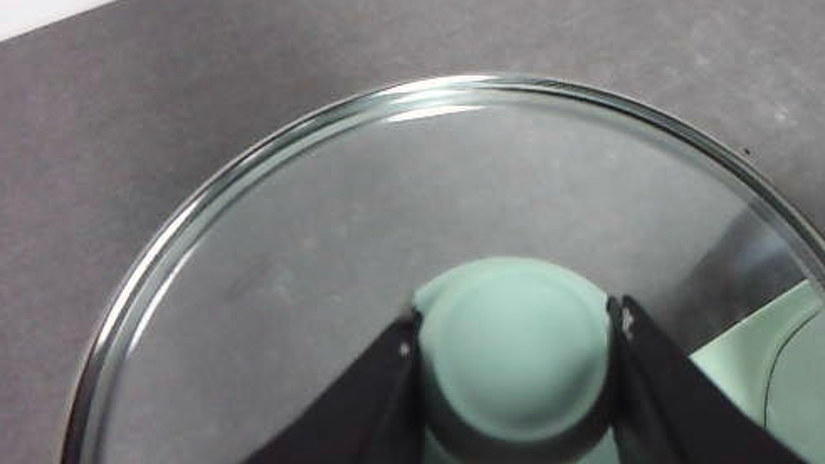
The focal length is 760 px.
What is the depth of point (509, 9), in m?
0.521
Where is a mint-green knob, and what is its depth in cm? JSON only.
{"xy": [514, 330], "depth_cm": 10.8}
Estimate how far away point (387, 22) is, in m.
0.504
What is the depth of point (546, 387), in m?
0.103
